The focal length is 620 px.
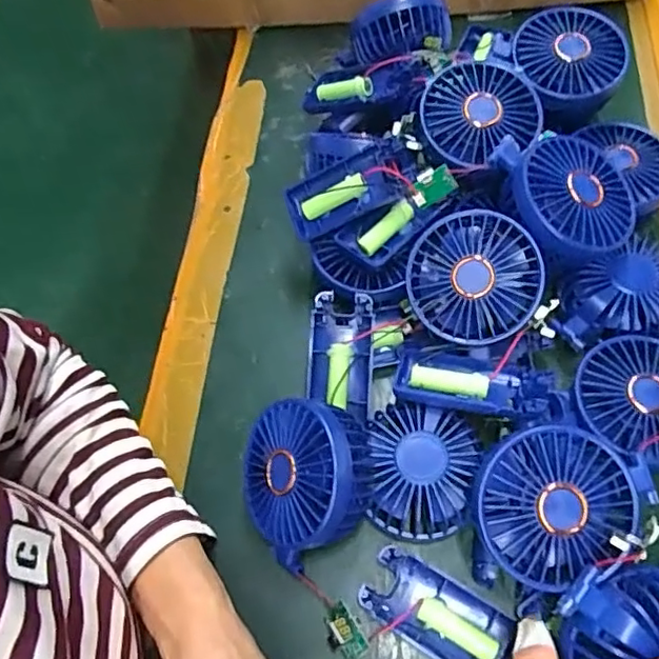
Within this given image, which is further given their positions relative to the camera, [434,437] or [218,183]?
[218,183]

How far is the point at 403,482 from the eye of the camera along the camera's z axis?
376 millimetres

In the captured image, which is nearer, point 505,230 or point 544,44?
point 505,230

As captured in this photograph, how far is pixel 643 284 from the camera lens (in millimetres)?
433

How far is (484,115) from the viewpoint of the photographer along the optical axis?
0.446m

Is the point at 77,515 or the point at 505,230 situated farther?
the point at 505,230

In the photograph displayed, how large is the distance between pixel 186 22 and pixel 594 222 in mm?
464

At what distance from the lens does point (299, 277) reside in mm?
503

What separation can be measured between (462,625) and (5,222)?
1.704 m

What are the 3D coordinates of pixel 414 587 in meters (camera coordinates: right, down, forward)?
(0.053, 0.161, 0.387)

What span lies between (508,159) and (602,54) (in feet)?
0.468

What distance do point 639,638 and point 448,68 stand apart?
384 millimetres

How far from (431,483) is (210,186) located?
1.082ft

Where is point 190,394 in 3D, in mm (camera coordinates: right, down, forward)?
(-103, 48, 457)

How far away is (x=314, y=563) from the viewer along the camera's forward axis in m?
0.390

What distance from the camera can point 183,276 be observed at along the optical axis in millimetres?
509

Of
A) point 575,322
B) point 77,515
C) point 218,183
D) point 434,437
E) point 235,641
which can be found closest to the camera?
point 235,641

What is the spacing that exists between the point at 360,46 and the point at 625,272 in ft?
1.008

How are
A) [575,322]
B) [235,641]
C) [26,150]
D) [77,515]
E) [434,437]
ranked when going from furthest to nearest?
1. [26,150]
2. [575,322]
3. [434,437]
4. [77,515]
5. [235,641]

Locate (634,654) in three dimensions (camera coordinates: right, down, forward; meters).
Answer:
(0.150, 0.160, 0.305)

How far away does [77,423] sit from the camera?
0.363 meters

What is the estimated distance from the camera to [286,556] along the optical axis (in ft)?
1.229

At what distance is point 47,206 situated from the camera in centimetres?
172.7
